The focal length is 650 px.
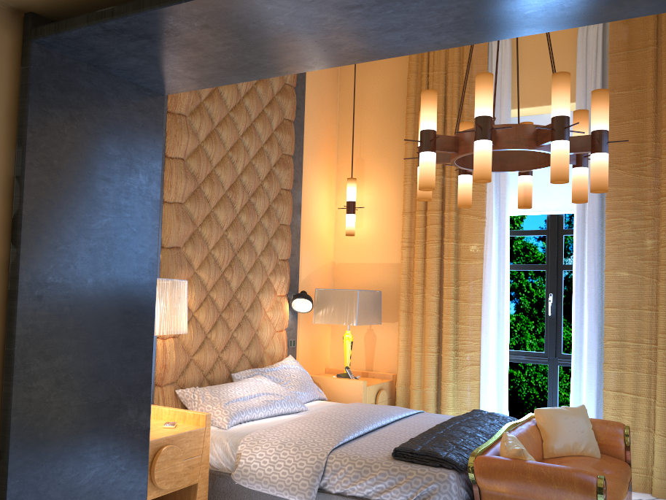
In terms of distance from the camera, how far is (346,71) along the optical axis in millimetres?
6350

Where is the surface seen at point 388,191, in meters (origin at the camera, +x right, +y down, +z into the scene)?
(0.52, -0.54, 6.04)

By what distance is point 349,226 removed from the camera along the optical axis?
5.93 meters

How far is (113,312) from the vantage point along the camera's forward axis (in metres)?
2.24

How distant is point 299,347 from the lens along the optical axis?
224 inches

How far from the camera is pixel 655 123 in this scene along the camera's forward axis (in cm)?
487

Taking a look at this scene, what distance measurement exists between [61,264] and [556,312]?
4.42 meters

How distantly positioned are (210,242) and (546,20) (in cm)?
317

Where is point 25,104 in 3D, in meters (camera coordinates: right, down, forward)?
(-0.93, -0.44, 1.96)

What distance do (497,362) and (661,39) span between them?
276cm

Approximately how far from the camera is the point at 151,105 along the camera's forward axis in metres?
2.41

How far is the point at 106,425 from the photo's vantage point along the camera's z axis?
2.21 metres

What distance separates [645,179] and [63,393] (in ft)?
14.4

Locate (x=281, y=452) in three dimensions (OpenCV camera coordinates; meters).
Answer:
(-0.28, 1.11, 3.52)

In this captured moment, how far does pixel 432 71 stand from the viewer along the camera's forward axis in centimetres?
571

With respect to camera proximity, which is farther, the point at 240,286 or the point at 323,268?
the point at 323,268

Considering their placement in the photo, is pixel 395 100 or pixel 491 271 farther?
pixel 395 100

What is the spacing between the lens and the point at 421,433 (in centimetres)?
370

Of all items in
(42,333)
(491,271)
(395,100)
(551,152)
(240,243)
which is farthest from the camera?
(395,100)

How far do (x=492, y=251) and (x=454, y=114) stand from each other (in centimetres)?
122

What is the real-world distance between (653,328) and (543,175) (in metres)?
1.57

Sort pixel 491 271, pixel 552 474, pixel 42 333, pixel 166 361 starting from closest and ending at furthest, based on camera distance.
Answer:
pixel 42 333 < pixel 552 474 < pixel 166 361 < pixel 491 271

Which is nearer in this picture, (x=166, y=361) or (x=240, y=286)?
(x=166, y=361)
